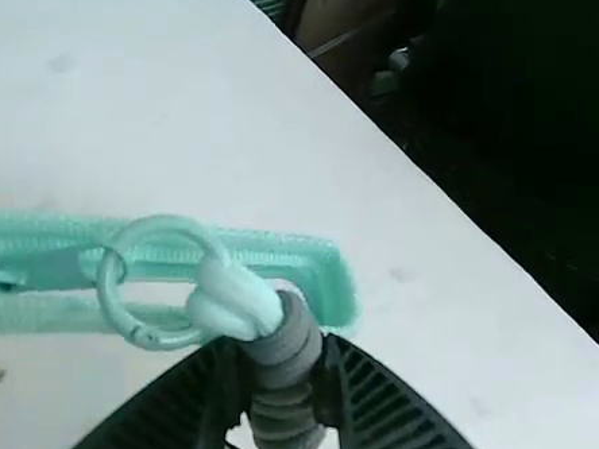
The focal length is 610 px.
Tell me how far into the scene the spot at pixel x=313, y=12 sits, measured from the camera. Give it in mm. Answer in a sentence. In this image, the depth of the spot at pixel x=313, y=12 is roughly 1434 mm.
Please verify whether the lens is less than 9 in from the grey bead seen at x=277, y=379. Yes.
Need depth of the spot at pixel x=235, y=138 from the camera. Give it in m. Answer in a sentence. From the lens, the spot at pixel x=235, y=138 is about 0.457 m away.
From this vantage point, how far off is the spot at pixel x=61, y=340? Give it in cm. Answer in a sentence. The spot at pixel x=61, y=340 lies at roughly 32.0 cm from the camera.
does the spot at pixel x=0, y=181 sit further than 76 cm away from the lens No.
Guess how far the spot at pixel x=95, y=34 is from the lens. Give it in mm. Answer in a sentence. The camera is separated from the spot at pixel x=95, y=34 by 470 mm.
